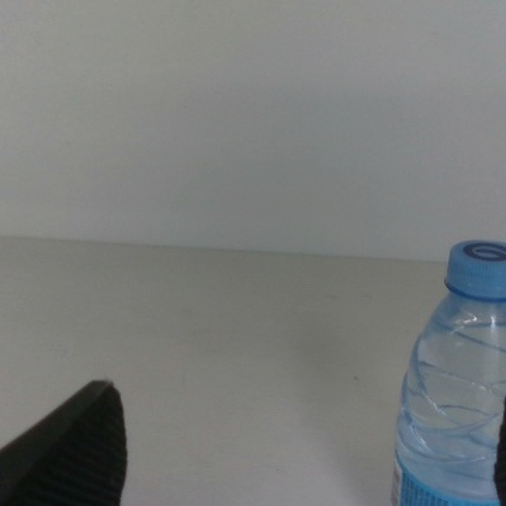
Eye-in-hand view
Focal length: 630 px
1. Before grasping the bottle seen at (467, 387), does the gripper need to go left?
No
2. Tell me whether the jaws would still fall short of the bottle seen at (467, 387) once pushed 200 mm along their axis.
No
